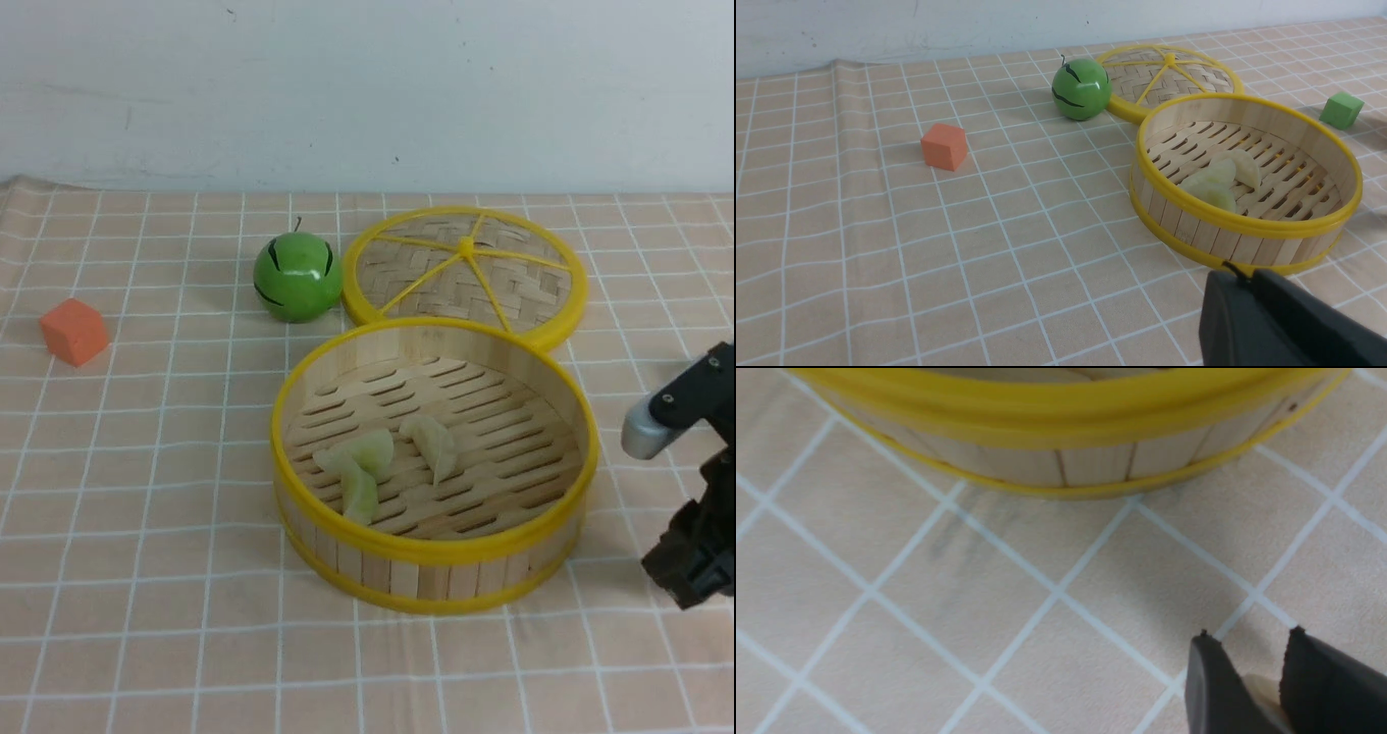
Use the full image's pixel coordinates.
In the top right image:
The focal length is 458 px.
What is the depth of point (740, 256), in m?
0.405
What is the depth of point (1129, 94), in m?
0.615
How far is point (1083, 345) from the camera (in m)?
0.366
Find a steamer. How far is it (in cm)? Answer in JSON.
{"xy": [1244, 224], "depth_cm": 38.6}
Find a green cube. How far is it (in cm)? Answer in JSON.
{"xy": [1341, 110], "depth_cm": 61.0}
